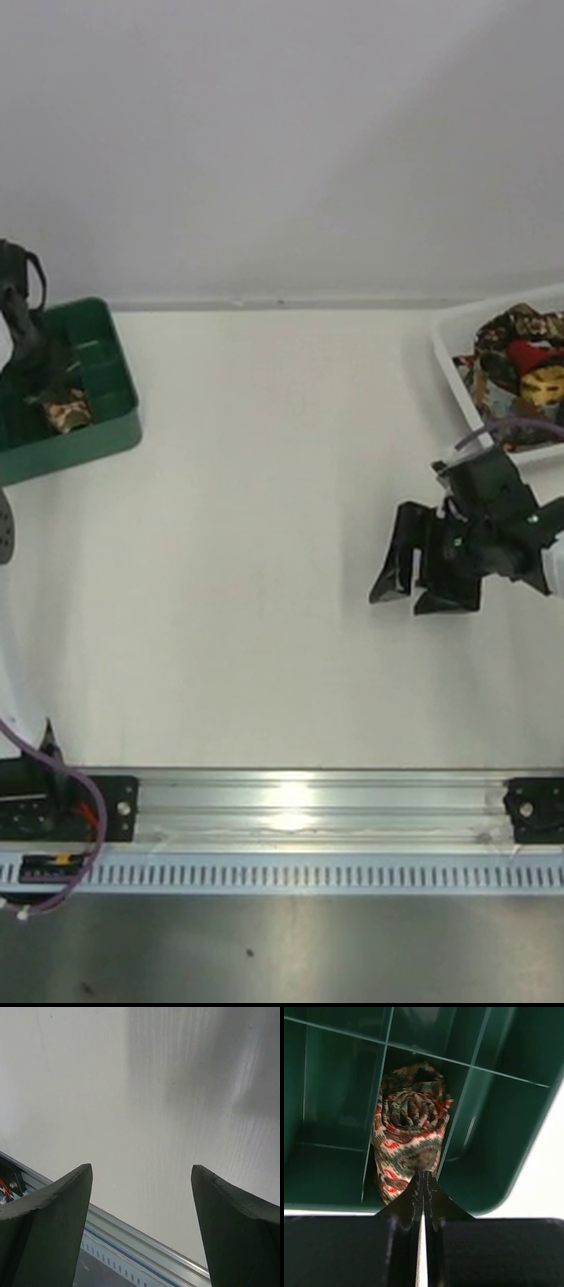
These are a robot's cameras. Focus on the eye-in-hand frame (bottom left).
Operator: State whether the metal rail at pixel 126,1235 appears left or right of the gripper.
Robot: I'd say left.
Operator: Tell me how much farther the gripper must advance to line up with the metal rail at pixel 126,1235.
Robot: About 2.4 centimeters along the axis.
